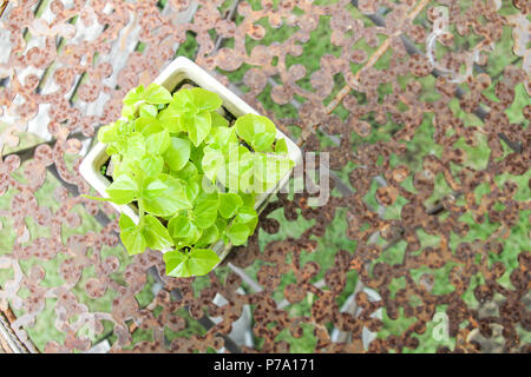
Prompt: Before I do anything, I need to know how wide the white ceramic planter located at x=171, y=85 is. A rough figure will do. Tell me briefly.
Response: The white ceramic planter located at x=171, y=85 measures 0.12 m across.

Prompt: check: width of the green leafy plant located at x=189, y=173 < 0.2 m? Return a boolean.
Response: true

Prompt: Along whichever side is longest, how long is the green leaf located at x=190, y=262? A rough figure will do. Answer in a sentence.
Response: In the real world, the longest dimension of the green leaf located at x=190, y=262 is about 0.03 m.

